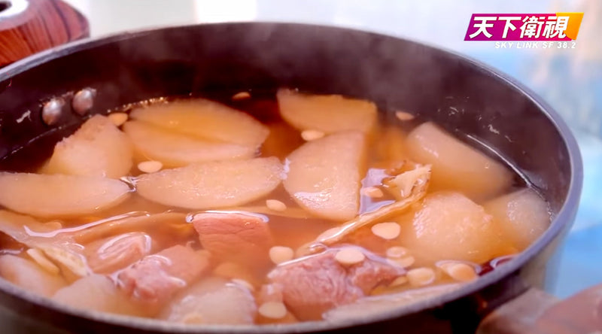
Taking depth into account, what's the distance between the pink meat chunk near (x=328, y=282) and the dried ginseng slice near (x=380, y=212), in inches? roughly 2.1 in
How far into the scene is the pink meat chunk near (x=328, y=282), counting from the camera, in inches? roughly 13.5 in
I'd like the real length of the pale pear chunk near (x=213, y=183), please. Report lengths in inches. roughly 2.5 in
